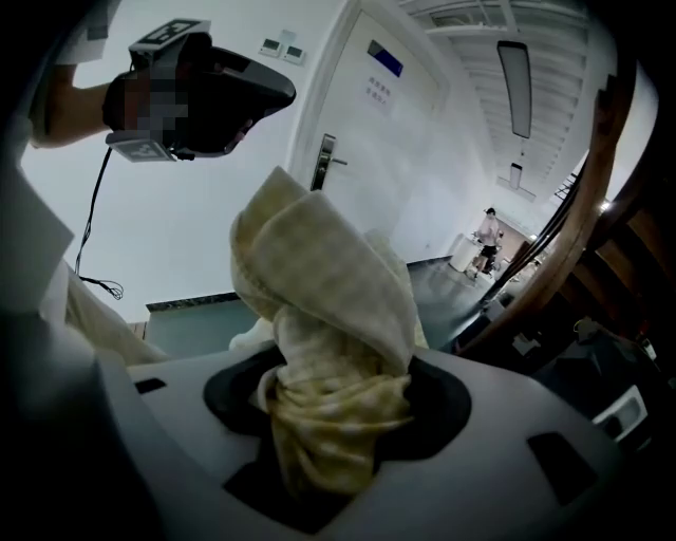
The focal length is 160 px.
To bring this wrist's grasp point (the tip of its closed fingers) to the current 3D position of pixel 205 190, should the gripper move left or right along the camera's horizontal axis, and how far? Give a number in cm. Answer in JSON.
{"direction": "left", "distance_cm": 62.9}

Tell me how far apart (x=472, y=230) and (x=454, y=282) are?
2.112 metres

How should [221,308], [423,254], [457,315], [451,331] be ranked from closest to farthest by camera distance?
[221,308]
[451,331]
[457,315]
[423,254]

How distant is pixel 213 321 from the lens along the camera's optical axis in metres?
0.861

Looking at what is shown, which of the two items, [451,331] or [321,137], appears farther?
[451,331]

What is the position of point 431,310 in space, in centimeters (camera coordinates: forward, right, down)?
(162.7, 104.3, 53.5)

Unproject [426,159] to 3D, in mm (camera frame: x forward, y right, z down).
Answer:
(1181, 778, -939)

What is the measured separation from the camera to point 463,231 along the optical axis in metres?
2.960

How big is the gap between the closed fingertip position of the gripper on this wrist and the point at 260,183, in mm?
857

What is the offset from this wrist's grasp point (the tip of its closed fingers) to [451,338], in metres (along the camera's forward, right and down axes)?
(1.229, 1.144, 0.717)

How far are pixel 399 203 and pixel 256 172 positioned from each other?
1.190 meters

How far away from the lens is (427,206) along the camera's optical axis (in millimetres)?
1624

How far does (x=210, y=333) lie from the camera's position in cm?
79.4

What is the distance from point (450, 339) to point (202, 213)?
7.146 feet

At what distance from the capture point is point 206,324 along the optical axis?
2.699ft

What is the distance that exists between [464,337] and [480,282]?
2.695m

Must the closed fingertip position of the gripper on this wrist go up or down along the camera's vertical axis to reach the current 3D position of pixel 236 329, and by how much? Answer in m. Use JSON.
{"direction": "down", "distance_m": 0.377}

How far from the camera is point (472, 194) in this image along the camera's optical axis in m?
2.196

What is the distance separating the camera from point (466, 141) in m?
1.289

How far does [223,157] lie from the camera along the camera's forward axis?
1.788 ft

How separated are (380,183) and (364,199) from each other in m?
0.179

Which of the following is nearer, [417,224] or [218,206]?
[218,206]

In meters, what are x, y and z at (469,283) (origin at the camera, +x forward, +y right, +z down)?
(2.641, 2.579, 0.410)

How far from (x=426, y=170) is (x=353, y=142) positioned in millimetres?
875

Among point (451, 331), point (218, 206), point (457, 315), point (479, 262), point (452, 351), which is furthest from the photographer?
point (479, 262)

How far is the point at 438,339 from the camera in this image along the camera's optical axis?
4.229 ft
